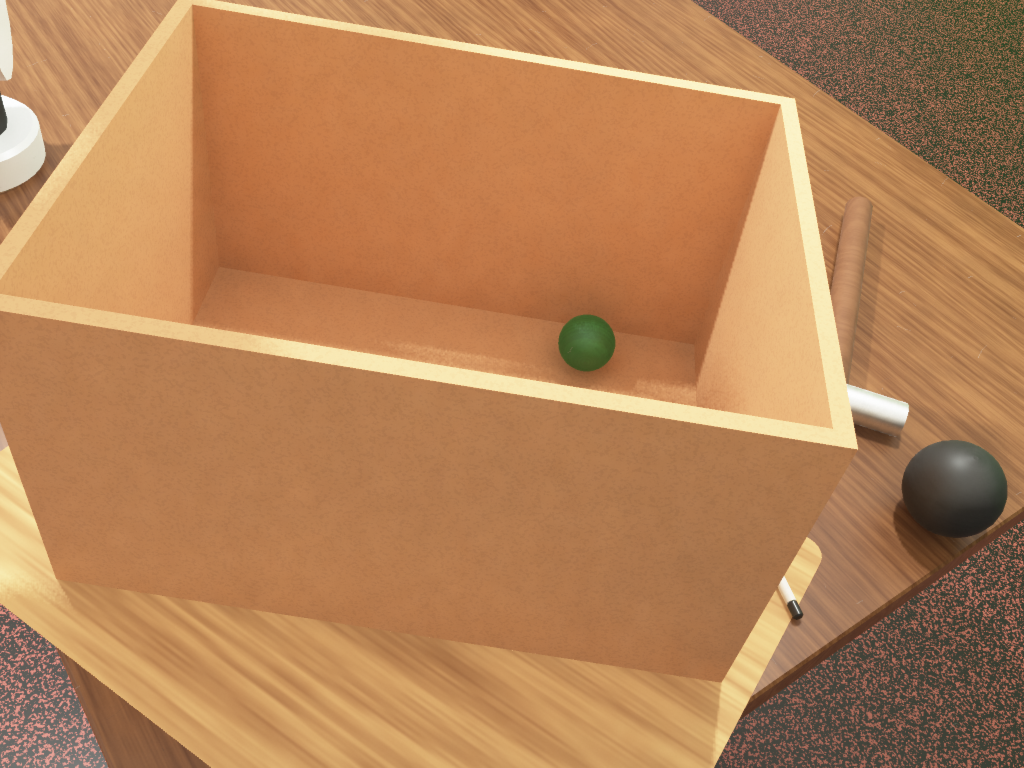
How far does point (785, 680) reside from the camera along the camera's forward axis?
2.061ft

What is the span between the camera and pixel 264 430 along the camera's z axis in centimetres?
48.4

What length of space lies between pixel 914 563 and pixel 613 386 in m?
0.242

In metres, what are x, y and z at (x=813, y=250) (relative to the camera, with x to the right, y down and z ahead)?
(0.163, -0.072, 0.550)

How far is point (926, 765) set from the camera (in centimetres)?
137.0

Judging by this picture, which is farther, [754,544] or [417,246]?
[417,246]

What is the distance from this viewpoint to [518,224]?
74.2 cm

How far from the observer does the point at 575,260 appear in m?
0.761

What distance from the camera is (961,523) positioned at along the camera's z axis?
67.2cm

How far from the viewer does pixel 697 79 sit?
1109mm

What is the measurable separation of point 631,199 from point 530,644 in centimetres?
31.5

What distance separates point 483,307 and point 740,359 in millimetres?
232

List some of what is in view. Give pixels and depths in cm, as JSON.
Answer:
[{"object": "ball", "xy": [954, 488], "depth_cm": 66.8}]

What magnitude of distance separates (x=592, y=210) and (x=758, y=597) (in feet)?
1.015

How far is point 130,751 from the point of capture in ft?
1.769

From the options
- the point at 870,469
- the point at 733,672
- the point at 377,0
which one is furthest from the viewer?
the point at 377,0

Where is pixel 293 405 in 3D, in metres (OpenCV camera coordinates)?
(-0.101, 0.010, 0.469)

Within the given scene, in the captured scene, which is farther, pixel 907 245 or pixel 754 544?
pixel 907 245
